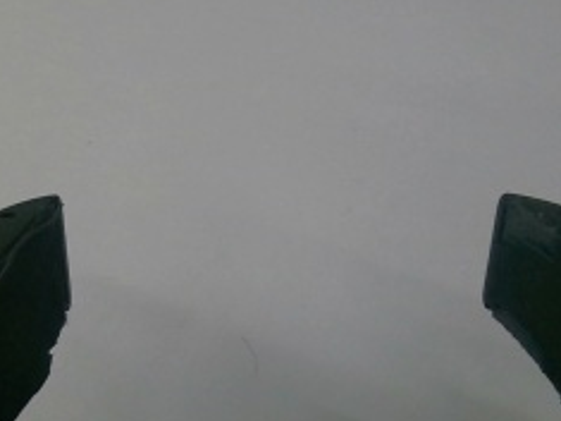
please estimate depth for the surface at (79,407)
13.0 cm
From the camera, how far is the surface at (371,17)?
26.3 cm
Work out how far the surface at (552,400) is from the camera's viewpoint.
13.7 cm
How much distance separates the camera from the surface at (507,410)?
13.4 cm
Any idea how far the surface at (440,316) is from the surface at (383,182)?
5.3 cm
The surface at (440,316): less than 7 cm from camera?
No
